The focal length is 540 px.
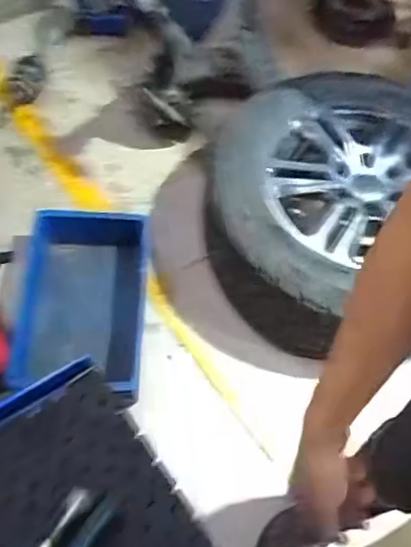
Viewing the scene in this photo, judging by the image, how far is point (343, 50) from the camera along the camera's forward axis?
173.0cm

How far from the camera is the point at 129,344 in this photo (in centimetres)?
120.6

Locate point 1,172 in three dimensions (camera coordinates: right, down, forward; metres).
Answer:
(-0.537, -0.264, 1.428)

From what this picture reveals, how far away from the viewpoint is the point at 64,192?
1469 mm

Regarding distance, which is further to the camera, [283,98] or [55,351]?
[283,98]

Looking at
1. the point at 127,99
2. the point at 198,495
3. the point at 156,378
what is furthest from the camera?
the point at 127,99

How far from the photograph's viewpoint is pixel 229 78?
157.4 cm

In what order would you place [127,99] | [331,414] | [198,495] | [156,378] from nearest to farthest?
1. [331,414]
2. [198,495]
3. [156,378]
4. [127,99]

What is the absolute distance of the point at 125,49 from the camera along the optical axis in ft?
5.557

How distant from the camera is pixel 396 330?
0.411m

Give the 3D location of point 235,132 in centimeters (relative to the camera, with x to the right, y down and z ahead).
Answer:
(6.8, -32.1, 125.7)

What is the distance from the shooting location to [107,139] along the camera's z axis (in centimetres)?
147.0

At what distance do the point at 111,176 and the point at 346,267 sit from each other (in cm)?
70.4

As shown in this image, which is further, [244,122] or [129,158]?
[129,158]

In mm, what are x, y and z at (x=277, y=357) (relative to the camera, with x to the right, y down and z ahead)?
(168, 196, 1255)

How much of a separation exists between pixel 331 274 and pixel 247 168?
0.990ft

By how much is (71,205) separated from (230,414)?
2.339 feet

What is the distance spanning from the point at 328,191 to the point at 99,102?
0.759 meters

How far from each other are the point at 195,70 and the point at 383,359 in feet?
4.140

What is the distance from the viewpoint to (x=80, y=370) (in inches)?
15.65

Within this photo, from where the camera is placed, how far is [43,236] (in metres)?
1.262

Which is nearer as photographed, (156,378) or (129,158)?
(156,378)

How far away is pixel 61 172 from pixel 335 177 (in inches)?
28.29
